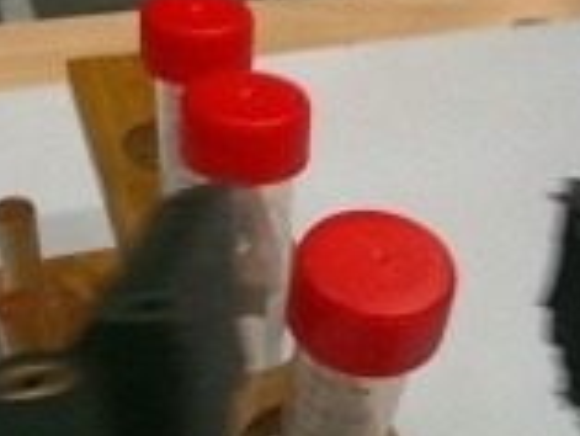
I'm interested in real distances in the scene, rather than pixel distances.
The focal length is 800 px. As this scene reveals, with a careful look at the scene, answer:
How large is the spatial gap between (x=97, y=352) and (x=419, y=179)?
0.896ft

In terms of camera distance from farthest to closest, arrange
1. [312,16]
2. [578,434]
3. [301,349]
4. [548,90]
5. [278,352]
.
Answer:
[312,16] > [548,90] > [578,434] > [278,352] > [301,349]

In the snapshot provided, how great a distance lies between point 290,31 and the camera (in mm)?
463

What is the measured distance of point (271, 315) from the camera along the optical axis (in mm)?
147

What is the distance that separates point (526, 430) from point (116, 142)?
5.88 inches

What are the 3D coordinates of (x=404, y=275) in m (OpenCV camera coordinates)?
(0.013, 0.007, 0.092)

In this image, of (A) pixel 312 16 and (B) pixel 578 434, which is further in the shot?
(A) pixel 312 16

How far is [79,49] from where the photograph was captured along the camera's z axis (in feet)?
1.397

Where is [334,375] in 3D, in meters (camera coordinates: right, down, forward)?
(0.005, 0.018, 0.090)

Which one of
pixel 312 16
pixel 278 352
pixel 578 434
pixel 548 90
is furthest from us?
pixel 312 16

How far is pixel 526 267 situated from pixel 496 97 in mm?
120

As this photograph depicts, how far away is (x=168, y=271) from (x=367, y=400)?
30mm

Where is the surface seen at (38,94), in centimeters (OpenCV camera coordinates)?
(-10.9, -5.4, 35.5)

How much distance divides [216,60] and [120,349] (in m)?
0.080

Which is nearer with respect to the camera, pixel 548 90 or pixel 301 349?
pixel 301 349

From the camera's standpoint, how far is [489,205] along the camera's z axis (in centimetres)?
32.5

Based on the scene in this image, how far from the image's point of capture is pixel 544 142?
0.366 m

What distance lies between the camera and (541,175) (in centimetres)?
34.5

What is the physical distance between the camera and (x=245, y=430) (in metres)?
0.135

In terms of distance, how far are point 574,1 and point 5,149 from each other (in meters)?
0.391

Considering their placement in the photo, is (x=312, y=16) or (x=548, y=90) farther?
(x=312, y=16)

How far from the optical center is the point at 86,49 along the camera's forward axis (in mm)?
427

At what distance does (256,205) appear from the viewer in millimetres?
128
